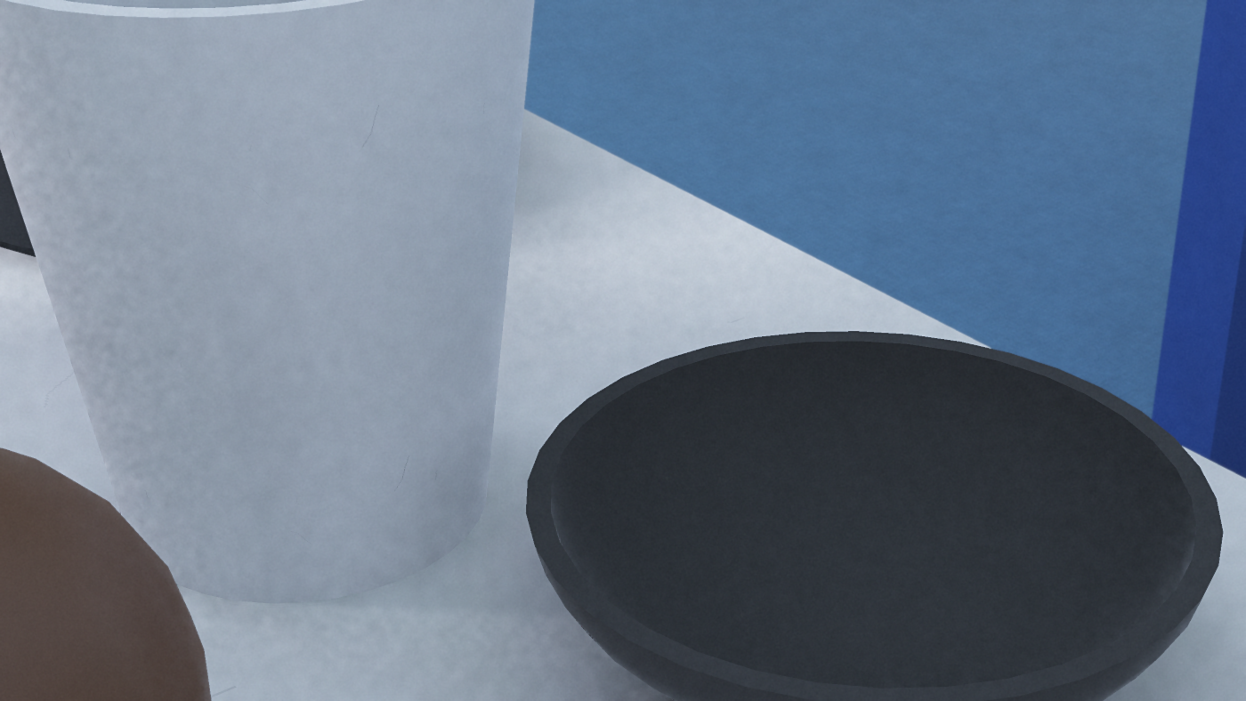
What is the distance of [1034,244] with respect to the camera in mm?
1969

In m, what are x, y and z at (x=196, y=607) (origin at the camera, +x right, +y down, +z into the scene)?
(-0.056, 0.033, 0.252)

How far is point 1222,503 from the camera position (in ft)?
0.89

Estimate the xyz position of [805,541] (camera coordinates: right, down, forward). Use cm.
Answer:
(2.4, 2.5, 25.6)

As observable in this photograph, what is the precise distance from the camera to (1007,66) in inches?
95.74

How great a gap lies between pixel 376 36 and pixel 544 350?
0.355 feet

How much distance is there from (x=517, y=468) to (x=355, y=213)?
6.9cm

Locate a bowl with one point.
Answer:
(871, 524)

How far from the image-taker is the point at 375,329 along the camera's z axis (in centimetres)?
23.2

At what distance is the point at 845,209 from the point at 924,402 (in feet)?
5.91

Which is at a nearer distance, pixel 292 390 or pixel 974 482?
pixel 292 390

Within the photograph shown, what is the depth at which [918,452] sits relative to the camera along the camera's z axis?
26.7 cm

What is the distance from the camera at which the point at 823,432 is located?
269 millimetres

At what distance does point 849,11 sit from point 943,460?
242.9 centimetres

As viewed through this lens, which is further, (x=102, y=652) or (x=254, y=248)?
(x=254, y=248)

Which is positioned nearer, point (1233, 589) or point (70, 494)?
point (70, 494)

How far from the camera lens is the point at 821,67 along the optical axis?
2.44 meters

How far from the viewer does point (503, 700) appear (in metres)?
0.23
